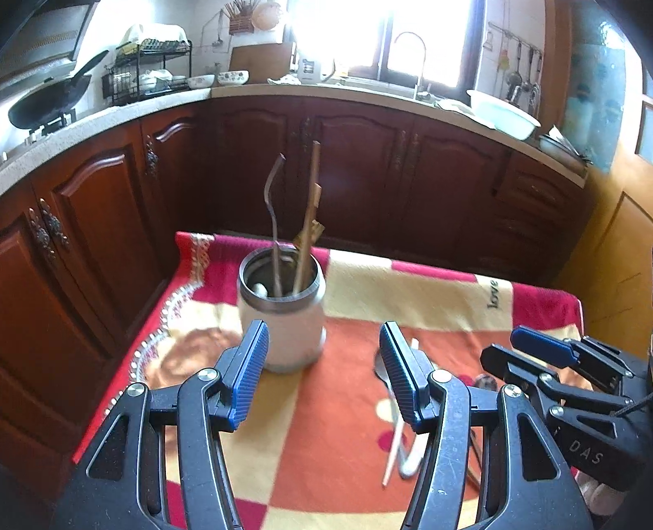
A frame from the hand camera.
Of the spot at pixel column 249, row 470 and the spot at pixel column 241, row 248, nearest the camera position is the spot at pixel column 249, row 470.
Of the spot at pixel column 473, row 92 and the spot at pixel column 318, row 277, nearest the camera position is the spot at pixel column 318, row 277.
Of the spot at pixel column 436, row 333 and the spot at pixel column 312, row 319, nearest the camera position is the spot at pixel column 312, row 319.
Judging by eye, the spot at pixel column 303, row 179 is 100.2 cm from the camera.
